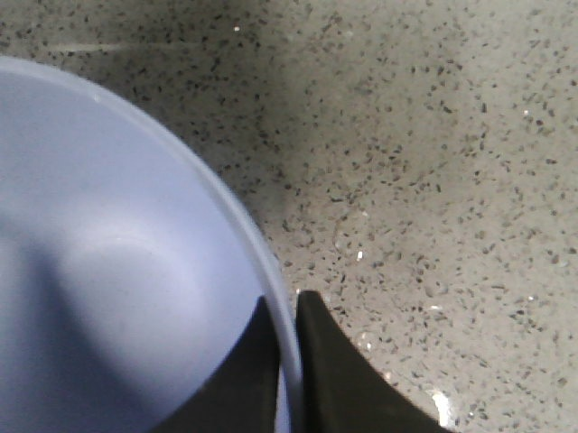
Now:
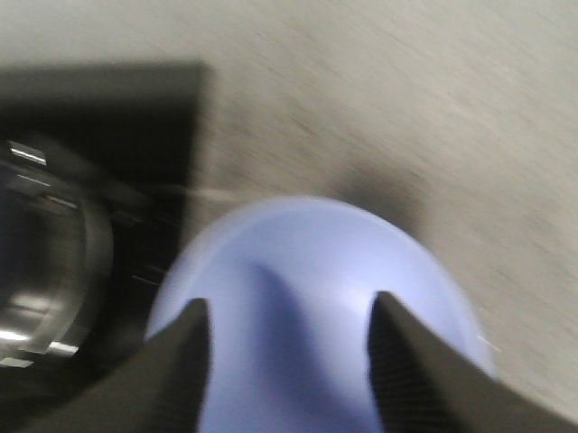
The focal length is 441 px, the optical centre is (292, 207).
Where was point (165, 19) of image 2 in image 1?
out of view
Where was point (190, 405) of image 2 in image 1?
on the gripper
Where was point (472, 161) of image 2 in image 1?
out of view
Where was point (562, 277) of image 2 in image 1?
[468, 145]
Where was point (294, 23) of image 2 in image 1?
out of view
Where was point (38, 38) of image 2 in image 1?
out of view
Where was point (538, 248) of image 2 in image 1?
[437, 102]
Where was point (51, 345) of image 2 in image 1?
out of view
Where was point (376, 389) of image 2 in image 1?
on the gripper
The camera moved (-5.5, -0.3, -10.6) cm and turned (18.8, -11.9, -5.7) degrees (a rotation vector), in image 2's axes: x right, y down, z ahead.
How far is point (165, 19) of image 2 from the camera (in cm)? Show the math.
In image 1: out of view, so can't triangulate
Depth by eye ≈ 38.0 cm
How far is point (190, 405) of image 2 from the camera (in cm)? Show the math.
In image 1: it moves with the camera, so can't triangulate
Depth by eye ≈ 7.2 cm
